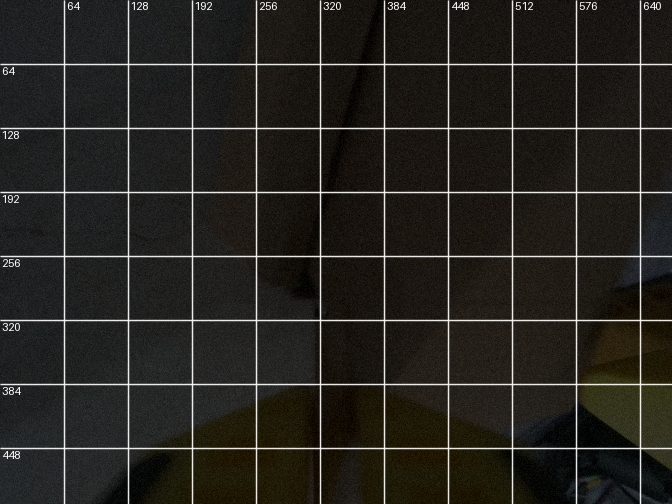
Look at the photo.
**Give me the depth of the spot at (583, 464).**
~37.8 cm

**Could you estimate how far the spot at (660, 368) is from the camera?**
~13.8 cm

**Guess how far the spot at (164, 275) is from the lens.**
~11.4 cm

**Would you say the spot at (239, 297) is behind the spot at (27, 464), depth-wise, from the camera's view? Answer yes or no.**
yes

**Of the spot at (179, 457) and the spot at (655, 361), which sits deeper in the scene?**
the spot at (655, 361)

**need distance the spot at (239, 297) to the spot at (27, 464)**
~6.7 cm

